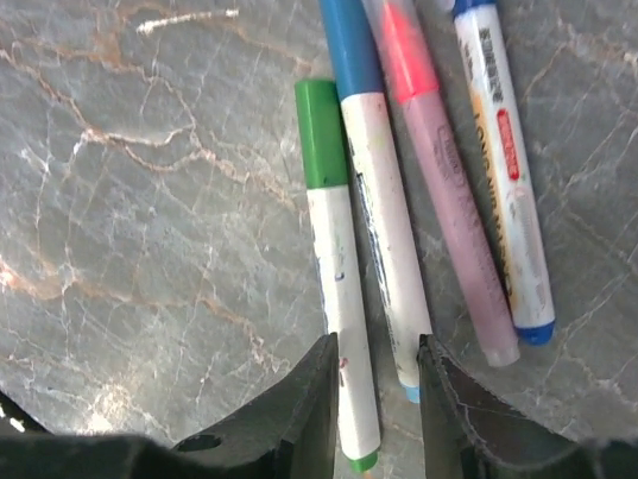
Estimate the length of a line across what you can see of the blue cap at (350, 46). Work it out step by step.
Physical size ≈ 1.2 cm
Edges: (330, 51), (373, 41)
Size in pixels = √((373 − 330)² + (51 − 41)²) = 44 px
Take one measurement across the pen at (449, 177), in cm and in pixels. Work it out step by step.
Physical size ≈ 1.0 cm
Edges: (428, 185), (464, 173)
Size in pixels = √((464 − 428)² + (185 − 173)²) = 38 px
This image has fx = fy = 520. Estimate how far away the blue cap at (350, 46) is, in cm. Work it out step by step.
Depth = focal length × physical size ÷ size in pixels = 520 × 1.2 ÷ 44 = 14.2 cm
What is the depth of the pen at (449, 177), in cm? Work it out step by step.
Depth = focal length × physical size ÷ size in pixels = 520 × 1.0 ÷ 38 = 13.7 cm
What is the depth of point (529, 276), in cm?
14.4
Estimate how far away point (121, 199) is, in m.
0.17
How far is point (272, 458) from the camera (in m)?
0.07
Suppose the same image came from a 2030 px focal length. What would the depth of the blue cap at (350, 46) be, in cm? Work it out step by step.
Depth = focal length × physical size ÷ size in pixels = 2030 × 1.2 ÷ 44 = 55.4 cm
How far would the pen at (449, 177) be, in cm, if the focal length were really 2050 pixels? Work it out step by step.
Depth = focal length × physical size ÷ size in pixels = 2050 × 1.0 ÷ 38 = 53.9 cm
